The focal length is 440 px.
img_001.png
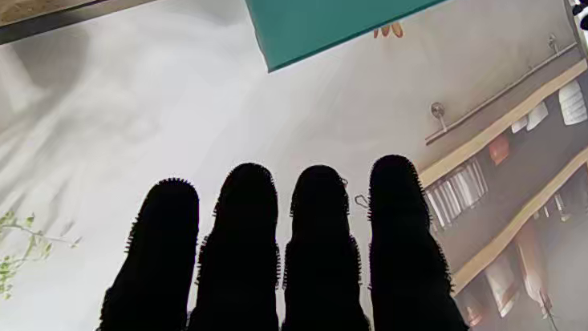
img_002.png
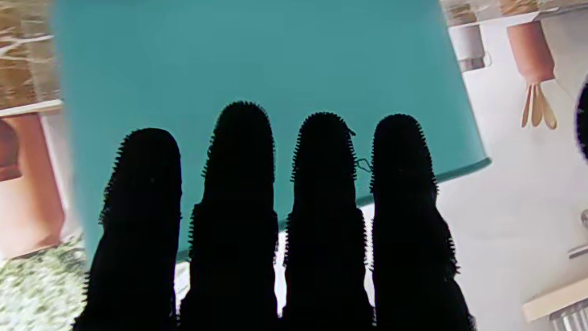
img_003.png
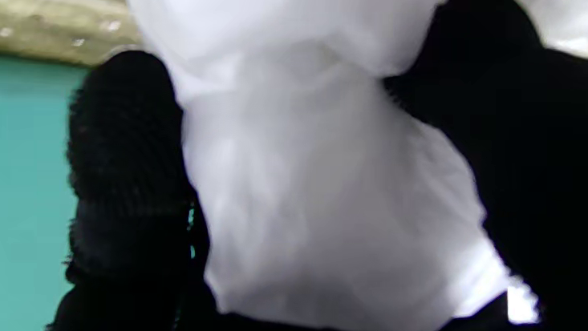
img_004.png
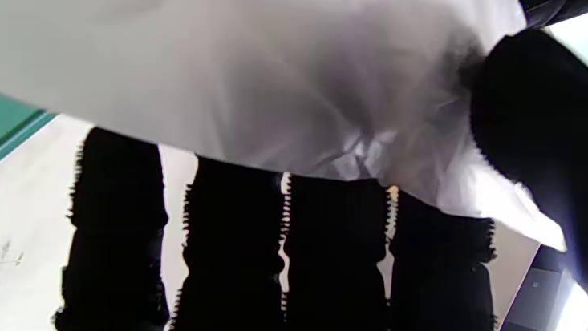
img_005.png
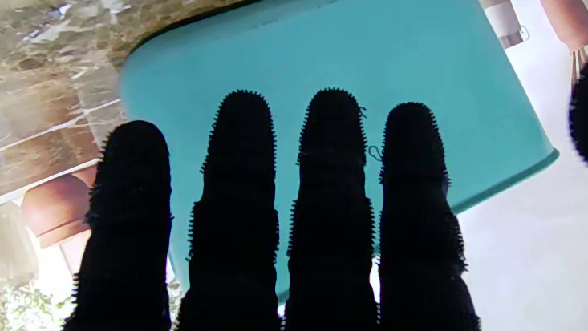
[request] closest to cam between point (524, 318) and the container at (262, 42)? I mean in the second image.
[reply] the container at (262, 42)
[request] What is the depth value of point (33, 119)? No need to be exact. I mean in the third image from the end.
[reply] 21 centimeters
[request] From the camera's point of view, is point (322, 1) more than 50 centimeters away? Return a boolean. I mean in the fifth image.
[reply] false
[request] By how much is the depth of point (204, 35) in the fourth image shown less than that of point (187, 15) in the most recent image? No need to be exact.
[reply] 14 centimeters
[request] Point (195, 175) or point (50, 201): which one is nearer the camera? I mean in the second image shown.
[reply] point (195, 175)
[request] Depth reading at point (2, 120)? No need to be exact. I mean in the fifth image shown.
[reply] 28 centimeters
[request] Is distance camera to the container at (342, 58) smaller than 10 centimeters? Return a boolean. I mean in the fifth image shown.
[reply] false
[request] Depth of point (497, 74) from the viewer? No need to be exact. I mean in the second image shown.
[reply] 67 centimeters
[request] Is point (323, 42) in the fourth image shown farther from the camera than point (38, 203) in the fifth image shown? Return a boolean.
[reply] false
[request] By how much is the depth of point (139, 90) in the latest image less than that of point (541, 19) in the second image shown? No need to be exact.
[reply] 46 centimeters
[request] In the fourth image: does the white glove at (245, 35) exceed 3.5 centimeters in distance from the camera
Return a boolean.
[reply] true
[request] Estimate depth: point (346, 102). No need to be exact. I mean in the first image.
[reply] 74 centimeters
